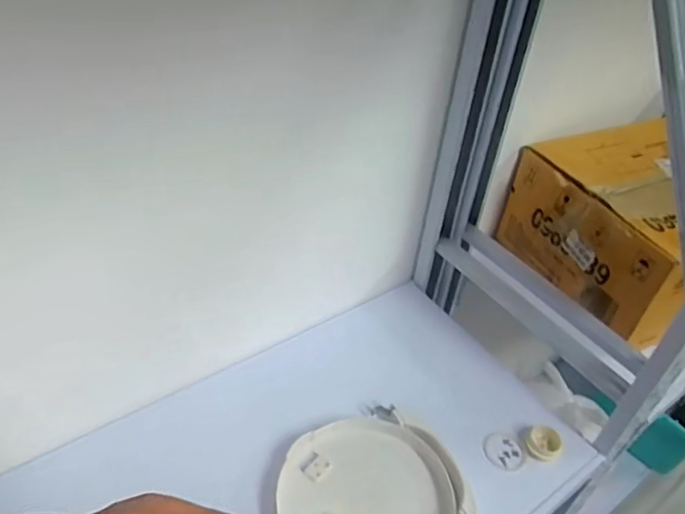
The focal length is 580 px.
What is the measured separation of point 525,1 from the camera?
716mm

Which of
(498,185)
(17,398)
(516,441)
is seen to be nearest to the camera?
(17,398)

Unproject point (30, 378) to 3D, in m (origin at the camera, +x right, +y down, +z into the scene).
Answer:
(-0.368, 0.144, 0.698)

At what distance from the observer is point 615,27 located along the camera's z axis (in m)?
0.807

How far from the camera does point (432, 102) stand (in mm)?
774

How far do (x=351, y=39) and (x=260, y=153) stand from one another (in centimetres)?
18.4

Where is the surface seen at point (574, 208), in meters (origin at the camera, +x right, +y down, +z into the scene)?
(0.378, -0.080, 0.924)

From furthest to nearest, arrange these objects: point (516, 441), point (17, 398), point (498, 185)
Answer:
point (498, 185), point (516, 441), point (17, 398)

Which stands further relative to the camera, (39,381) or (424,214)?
(424,214)

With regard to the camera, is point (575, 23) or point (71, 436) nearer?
point (71, 436)

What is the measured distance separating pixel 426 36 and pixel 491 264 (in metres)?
0.396

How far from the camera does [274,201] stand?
780 mm

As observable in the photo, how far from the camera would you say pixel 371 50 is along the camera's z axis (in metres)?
0.700

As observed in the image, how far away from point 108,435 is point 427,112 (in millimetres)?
594

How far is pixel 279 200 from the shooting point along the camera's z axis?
0.781m

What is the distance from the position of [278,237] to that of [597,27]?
54.2 cm

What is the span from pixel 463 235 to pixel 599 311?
0.254 m

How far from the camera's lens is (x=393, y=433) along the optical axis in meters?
0.762

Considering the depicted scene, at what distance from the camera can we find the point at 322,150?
2.501ft

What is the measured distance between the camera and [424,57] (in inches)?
28.44

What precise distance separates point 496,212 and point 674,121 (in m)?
0.509

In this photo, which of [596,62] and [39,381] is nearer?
[39,381]

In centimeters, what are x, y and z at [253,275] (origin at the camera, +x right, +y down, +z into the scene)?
(-12.2, 2.5, 79.7)
